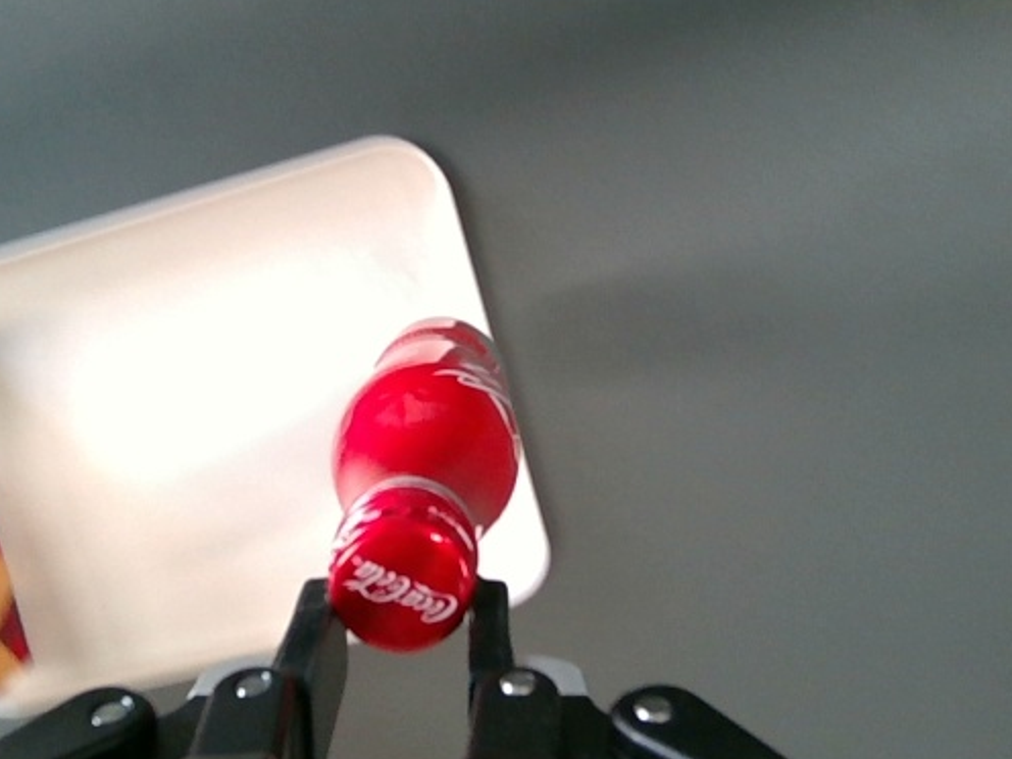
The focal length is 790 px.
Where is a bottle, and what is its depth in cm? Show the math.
Position in the image: (427, 443)
Endpoints: (334, 450), (499, 515)
Size in pixels = √((499 - 334)² + (515 - 450)²) = 177 px
Real size ≈ 4.1 cm
Depth = focal length × real size / size in pixels = 790 × 4.1 / 177 = 18.3 cm
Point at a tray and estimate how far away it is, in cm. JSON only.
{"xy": [164, 353], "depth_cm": 43.3}
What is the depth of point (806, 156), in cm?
40.0
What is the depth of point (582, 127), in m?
0.404
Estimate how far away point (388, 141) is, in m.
0.408
